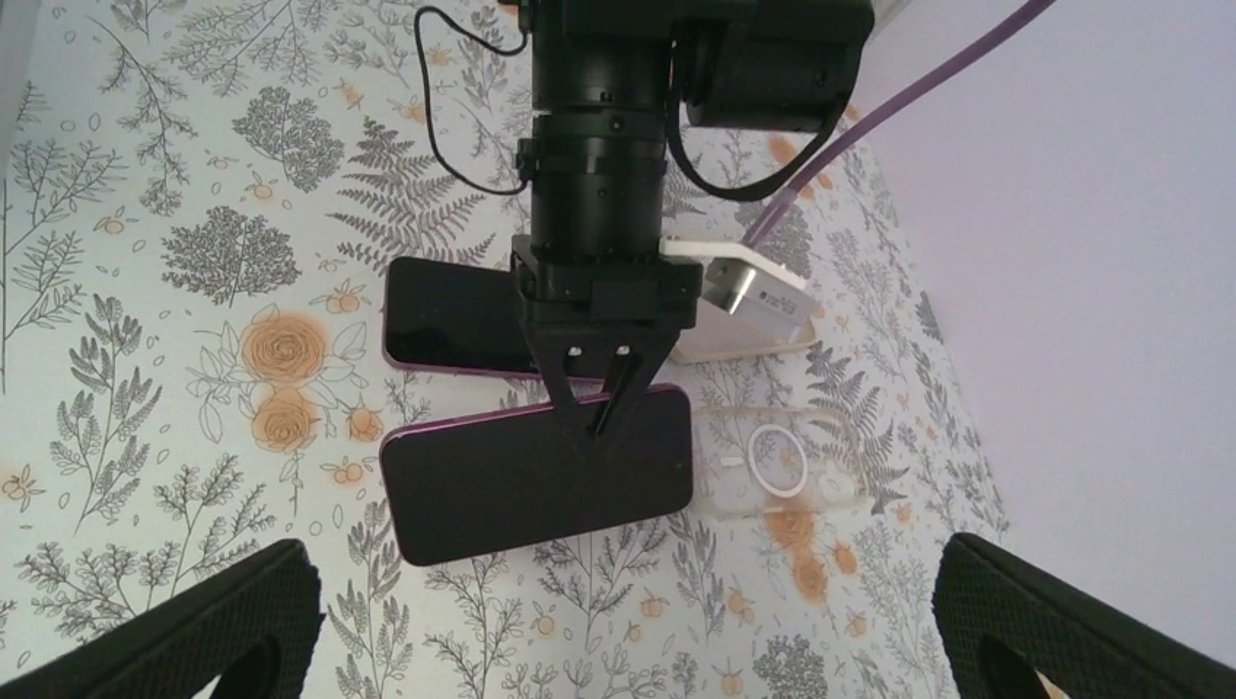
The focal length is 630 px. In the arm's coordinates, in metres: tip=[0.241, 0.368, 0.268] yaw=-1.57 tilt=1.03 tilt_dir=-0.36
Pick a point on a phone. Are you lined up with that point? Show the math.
Phone: at (491, 487)
Going straight down, the gripper lands at: (368, 646)
Offset right in the picture ≈ 0.036 m
Offset up in the picture ≈ 0.069 m
Picture right, in the arm's axes = (cos(yaw), sin(yaw)) = (cos(-1.57), sin(-1.57)) = (0.001, -1.000)
Picture up, in the arm's axes = (-sin(yaw), cos(yaw)) = (1.000, 0.001)
Move = offset right × picture right + offset up × picture up = 0.036 × (0.001, -1.000) + 0.069 × (1.000, 0.001) = (0.069, -0.036) m
New position = tip + move = (0.241, 0.368) + (0.069, -0.036) = (0.310, 0.332) m
Length of the move = √(0.069² + (-0.036)²) = 0.078 m
Lined up (within 0.02 m)? 0.078 ≥ 0.02, so no
